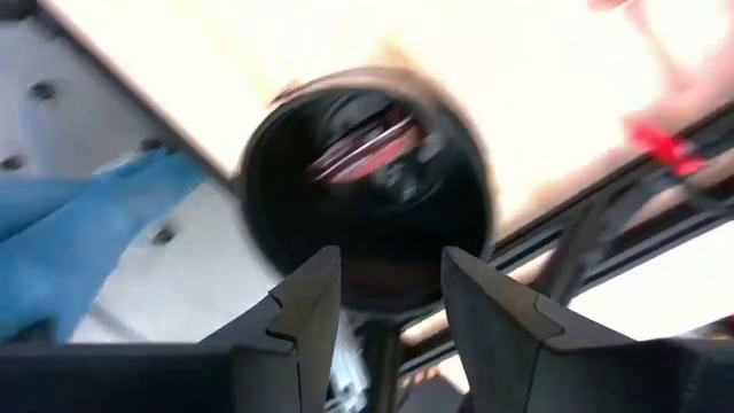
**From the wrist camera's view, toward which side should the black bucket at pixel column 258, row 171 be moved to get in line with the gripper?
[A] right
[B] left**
A

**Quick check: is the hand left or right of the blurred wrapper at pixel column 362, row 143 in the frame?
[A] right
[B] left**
A

